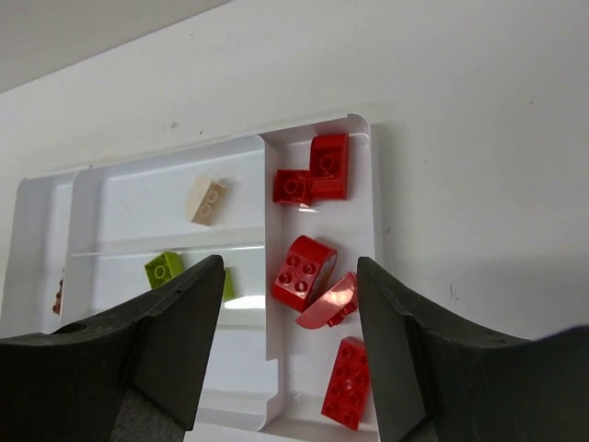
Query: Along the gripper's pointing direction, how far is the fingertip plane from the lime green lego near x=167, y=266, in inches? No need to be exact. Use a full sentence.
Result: Only counting the approach direction, the lime green lego near x=167, y=266 is forward of the fingertip plane by 5 inches.
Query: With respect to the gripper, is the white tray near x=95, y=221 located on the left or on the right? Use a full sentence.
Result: To grasp the white tray near x=95, y=221, the jaws have to slide left.
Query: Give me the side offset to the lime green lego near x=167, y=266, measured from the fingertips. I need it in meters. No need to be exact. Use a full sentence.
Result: For the fingers to line up with the lime green lego near x=167, y=266, the hand should shift 0.14 meters left.
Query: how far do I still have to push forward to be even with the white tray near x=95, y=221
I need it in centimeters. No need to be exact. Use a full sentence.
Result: For the fingertips to be even with the white tray near x=95, y=221, the arm must advance 21 centimeters.
